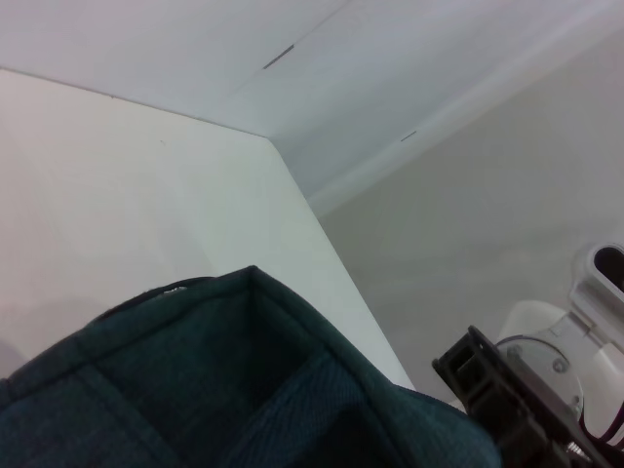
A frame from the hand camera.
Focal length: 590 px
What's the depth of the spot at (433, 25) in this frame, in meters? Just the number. 0.794
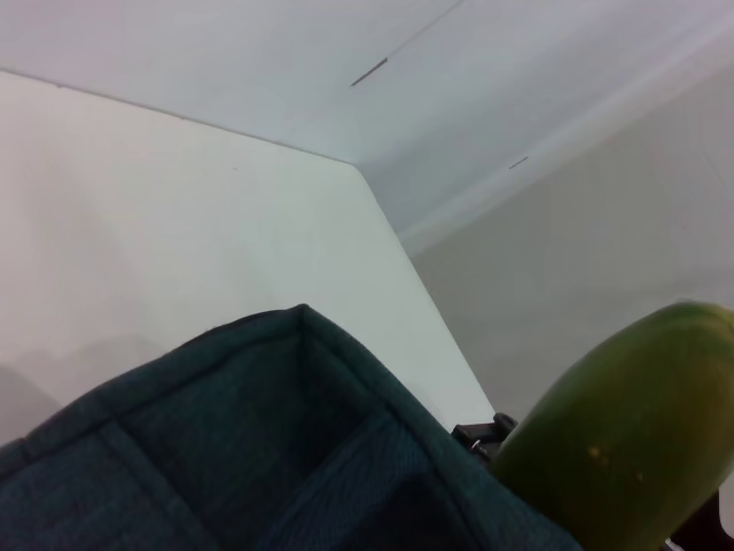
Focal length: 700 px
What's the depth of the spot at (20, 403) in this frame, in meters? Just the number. 0.338
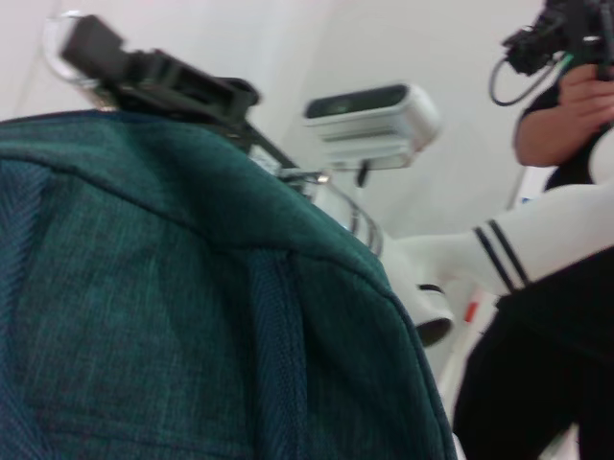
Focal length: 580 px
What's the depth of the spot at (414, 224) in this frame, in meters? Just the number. 1.476
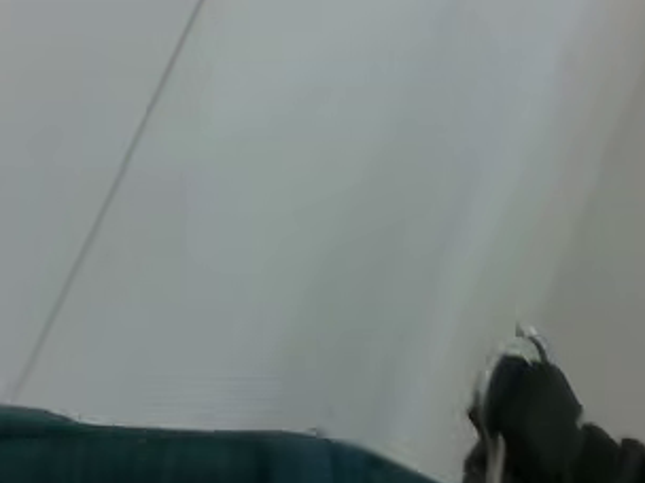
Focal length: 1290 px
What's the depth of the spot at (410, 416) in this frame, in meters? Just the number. 1.283
